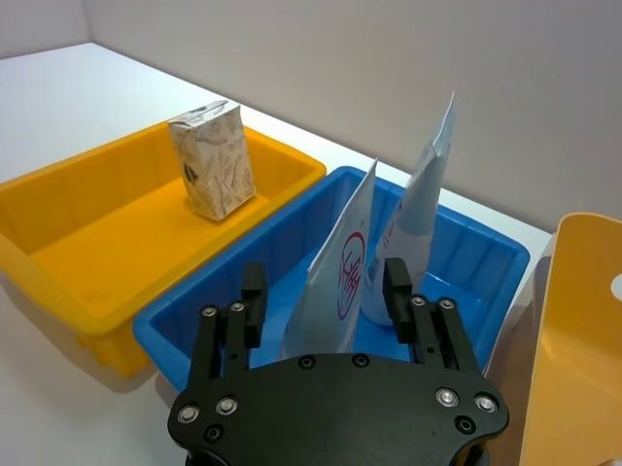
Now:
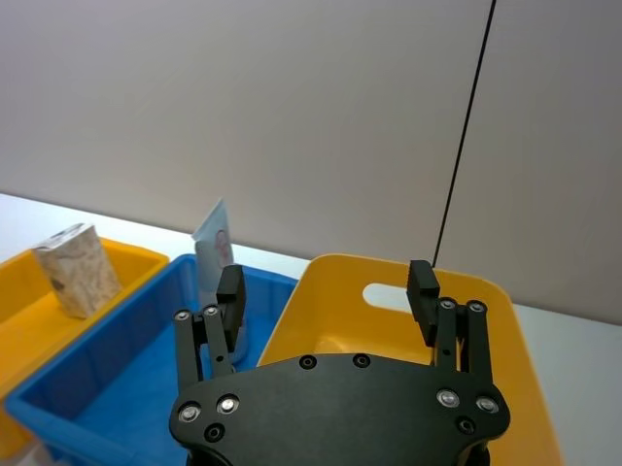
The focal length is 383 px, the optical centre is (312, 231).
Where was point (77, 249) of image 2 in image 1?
[218, 134]
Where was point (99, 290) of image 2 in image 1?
[233, 190]
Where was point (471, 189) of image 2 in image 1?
out of view
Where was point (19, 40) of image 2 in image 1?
out of view
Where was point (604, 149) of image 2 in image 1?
out of view
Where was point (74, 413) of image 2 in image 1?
hidden
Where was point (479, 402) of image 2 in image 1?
on the gripper
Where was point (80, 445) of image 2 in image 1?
hidden
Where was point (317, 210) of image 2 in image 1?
[537, 140]
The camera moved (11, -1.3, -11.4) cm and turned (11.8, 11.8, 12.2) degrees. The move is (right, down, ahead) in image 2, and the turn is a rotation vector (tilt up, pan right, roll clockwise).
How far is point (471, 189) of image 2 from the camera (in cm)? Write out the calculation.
In image 1: out of view, so can't triangulate
Depth by eye ~ 41.6 cm
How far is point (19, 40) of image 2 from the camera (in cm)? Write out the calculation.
In image 1: out of view, so can't triangulate
Depth by eye ~ 55.8 cm
